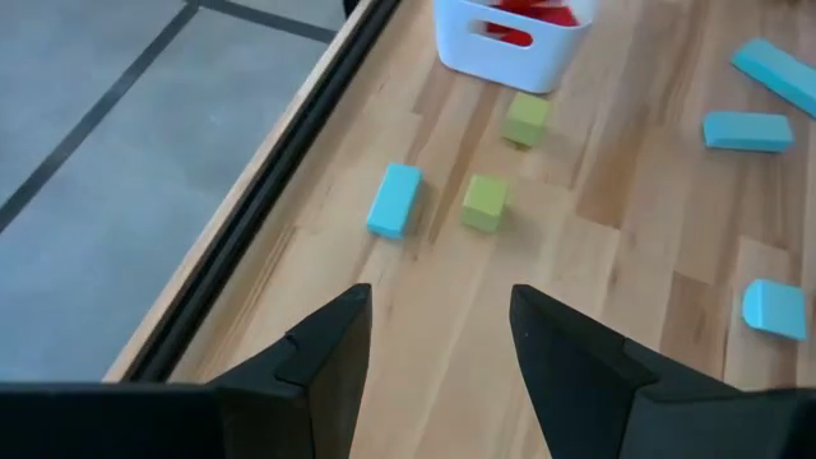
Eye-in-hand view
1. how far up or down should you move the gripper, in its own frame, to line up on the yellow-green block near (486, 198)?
25 millimeters down
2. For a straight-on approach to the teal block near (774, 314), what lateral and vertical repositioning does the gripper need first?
235 millimeters to the right, then 90 millimeters down
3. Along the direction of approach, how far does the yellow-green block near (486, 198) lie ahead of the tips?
approximately 201 millimeters
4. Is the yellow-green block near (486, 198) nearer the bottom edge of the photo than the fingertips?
nope
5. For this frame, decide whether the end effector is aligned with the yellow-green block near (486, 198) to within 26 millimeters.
nope
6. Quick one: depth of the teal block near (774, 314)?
approximately 275 millimeters
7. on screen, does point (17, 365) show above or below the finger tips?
below
